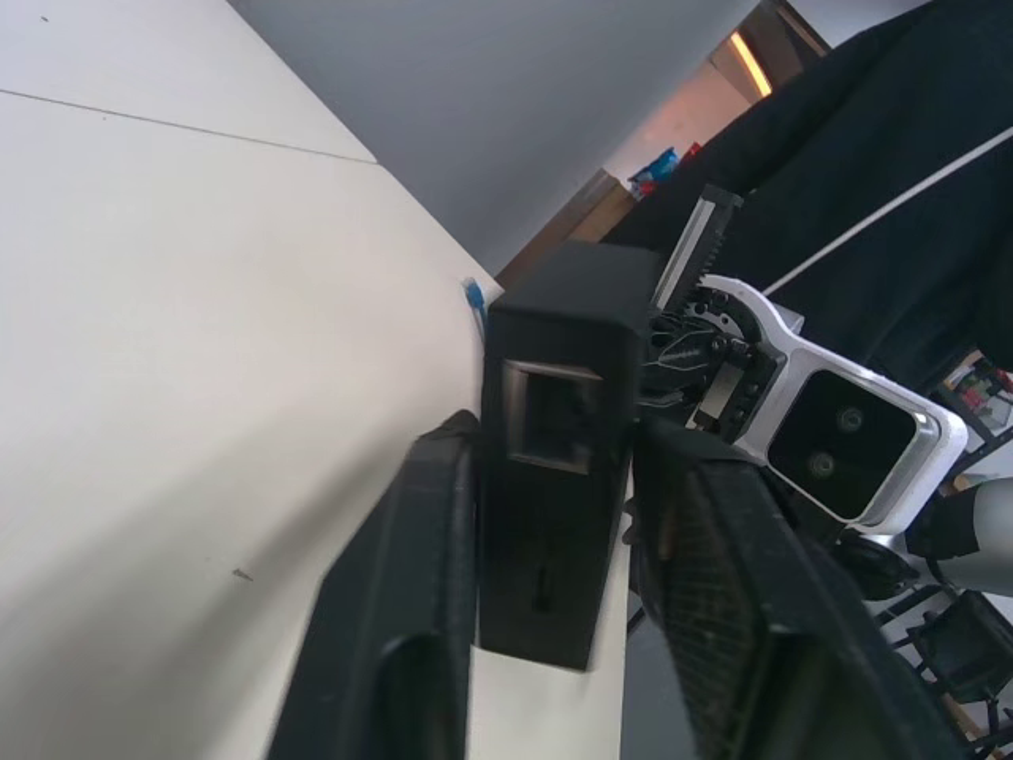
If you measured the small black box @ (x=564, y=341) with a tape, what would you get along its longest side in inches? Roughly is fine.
3 inches

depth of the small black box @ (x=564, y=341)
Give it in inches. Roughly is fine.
3 inches

